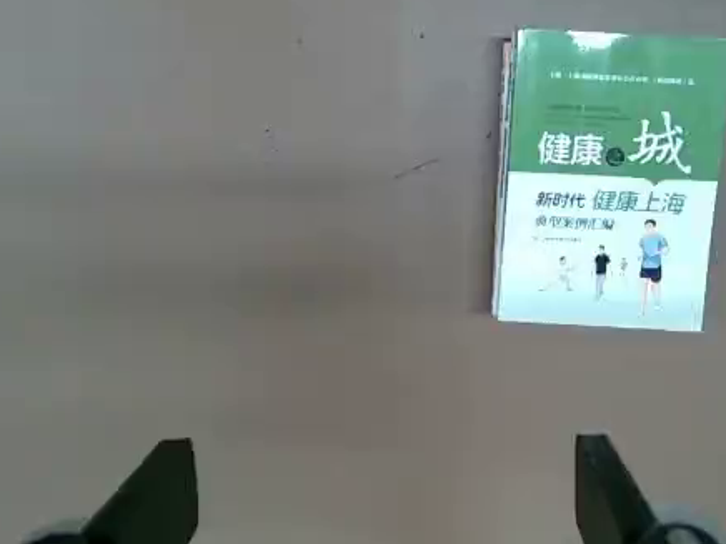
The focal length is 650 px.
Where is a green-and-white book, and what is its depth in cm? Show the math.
Location: (615, 183)
Opposite edges: (604, 326), (621, 33)
Span in the image = √((621 − 604)² + (326 − 33)²) = 293 px
Physical span ≈ 23.9 cm
Depth = focal length × physical span / span in the image = 650 × 23.9 / 293 = 53.0 cm
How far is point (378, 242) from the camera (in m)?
0.573
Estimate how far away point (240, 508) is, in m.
0.613
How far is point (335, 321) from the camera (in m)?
0.584
